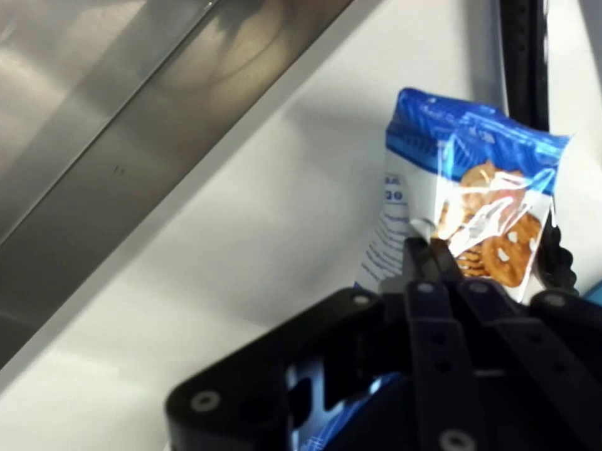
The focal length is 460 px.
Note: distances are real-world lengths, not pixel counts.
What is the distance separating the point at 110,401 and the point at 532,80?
0.272 m

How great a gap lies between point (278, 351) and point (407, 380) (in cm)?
2.8

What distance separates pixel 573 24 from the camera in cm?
20.8

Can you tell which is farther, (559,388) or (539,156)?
(539,156)

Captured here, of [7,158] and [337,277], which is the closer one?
[337,277]

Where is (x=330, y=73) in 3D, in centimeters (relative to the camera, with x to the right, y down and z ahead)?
(1.2, -6.3, 19.1)

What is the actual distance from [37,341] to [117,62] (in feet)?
0.627

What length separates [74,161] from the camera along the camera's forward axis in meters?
0.354

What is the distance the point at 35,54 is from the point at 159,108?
79 mm

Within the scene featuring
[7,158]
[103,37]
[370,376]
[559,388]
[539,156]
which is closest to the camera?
[559,388]

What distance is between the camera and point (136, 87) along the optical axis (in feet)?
1.115

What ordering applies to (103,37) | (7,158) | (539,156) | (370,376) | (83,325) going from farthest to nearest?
1. (7,158)
2. (103,37)
3. (83,325)
4. (539,156)
5. (370,376)

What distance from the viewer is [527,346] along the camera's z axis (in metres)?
0.091

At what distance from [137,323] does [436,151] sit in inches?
6.76

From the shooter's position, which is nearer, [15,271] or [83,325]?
[83,325]

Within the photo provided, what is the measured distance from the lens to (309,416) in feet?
0.334

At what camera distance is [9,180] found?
0.350m

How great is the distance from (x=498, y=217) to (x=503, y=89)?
0.288ft

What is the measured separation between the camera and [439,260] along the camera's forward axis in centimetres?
14.4

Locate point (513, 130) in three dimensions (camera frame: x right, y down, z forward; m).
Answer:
(0.075, -0.033, 0.156)

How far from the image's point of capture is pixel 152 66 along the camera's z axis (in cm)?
33.6

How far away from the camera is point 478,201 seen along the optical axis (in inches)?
6.34

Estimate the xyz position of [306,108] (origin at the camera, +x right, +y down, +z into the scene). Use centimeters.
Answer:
(0.3, -5.0, 19.6)
